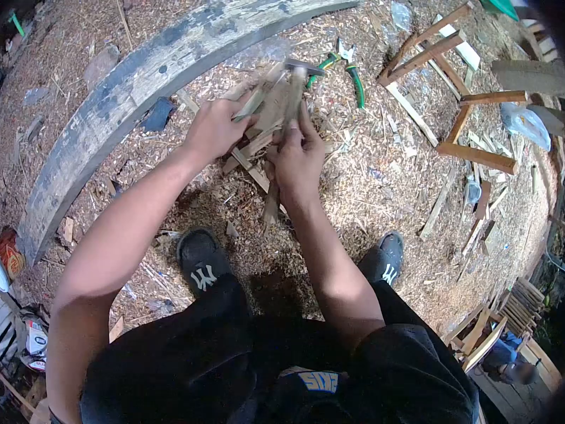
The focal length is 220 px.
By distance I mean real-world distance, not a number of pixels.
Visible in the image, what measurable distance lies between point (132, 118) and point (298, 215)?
1.116ft

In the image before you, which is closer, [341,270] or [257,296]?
[341,270]

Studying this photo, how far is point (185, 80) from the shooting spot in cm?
32.3

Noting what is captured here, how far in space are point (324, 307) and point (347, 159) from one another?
292 mm

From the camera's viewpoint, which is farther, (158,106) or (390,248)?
(390,248)

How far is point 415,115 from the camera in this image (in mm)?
408

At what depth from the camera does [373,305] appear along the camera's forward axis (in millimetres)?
300

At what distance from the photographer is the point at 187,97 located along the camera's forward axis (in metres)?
0.349

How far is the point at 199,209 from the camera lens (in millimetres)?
428

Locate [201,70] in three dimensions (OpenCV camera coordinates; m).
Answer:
(-0.149, -0.271, 0.328)

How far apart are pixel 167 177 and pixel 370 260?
47.9 cm

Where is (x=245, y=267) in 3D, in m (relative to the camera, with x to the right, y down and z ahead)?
(-0.085, 0.129, 0.490)

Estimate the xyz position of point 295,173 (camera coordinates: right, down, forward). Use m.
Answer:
(0.017, -0.049, 0.277)

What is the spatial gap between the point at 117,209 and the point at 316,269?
0.276 metres

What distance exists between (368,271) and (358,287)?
0.778ft

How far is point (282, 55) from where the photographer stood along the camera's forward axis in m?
0.347

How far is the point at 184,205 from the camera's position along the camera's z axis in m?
0.418

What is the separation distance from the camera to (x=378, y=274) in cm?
47.7

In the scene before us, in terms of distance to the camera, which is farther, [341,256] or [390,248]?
[390,248]

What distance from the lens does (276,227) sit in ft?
1.527

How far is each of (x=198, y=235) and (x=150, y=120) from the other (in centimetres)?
26.1
